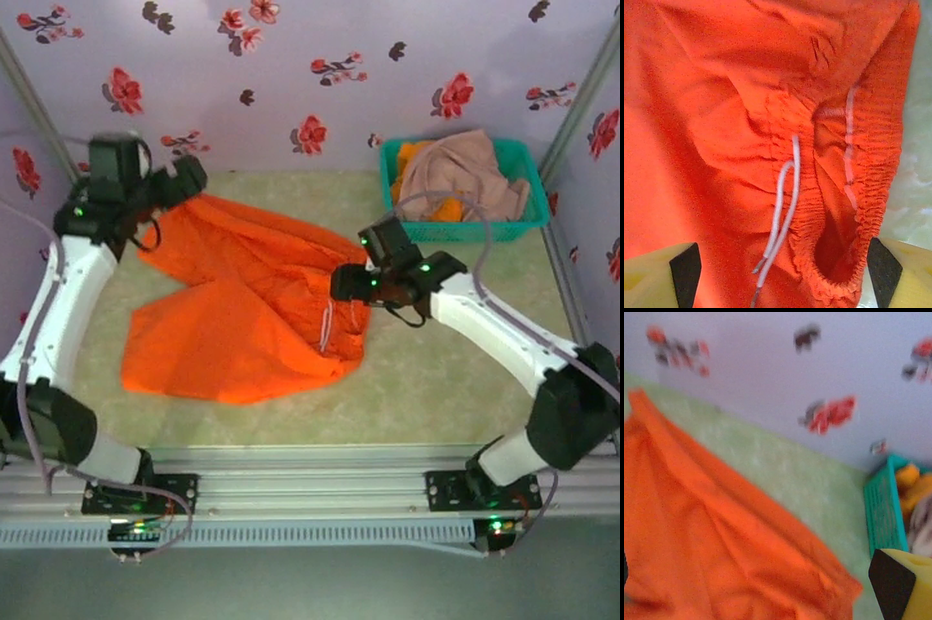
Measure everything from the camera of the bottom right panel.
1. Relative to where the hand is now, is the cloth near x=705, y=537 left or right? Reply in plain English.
To bring the tool in line with the cloth near x=705, y=537, nudge it left.
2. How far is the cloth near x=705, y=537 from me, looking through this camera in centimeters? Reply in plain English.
The camera is separated from the cloth near x=705, y=537 by 40.4 cm.
